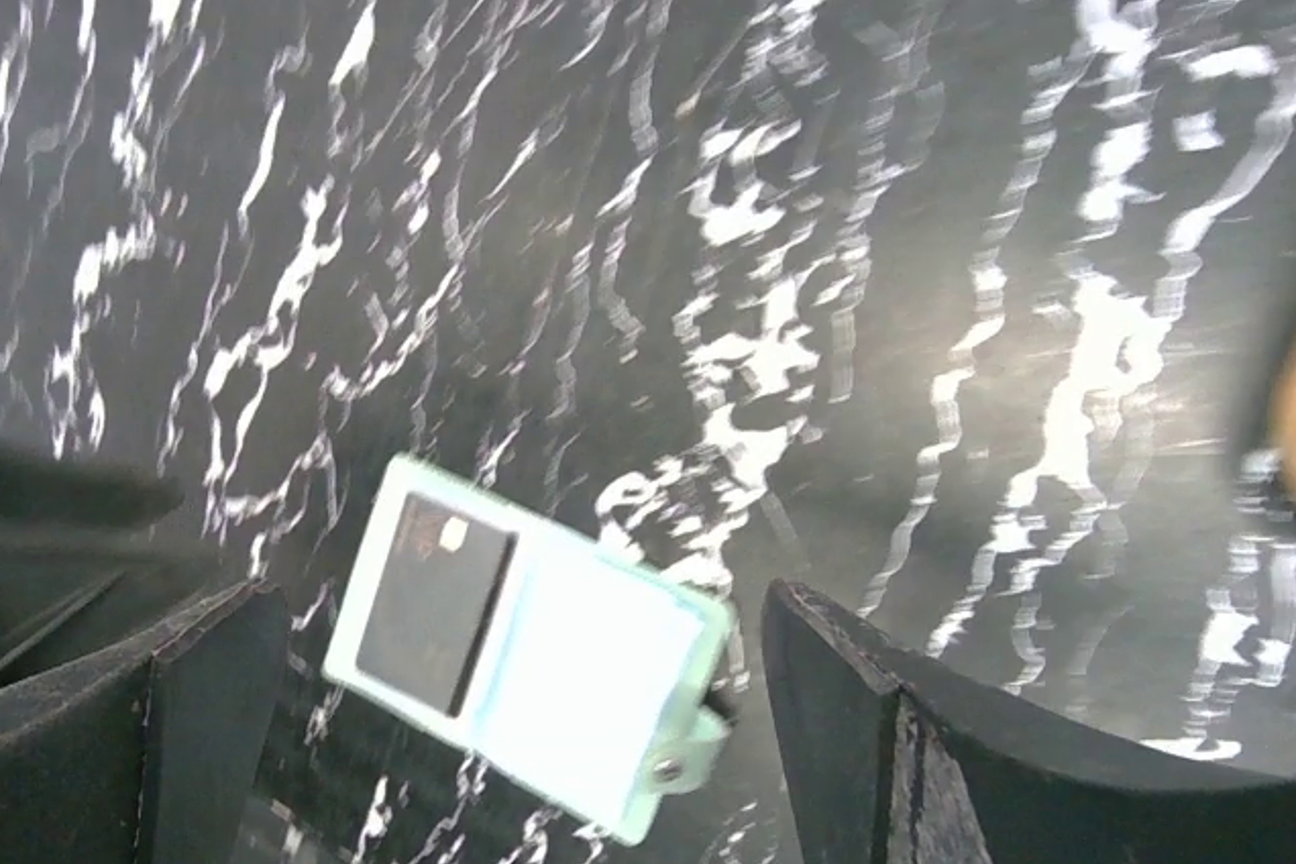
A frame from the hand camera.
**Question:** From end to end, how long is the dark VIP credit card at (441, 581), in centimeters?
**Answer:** 8.2 centimeters

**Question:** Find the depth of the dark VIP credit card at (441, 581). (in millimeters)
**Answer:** 368 millimeters

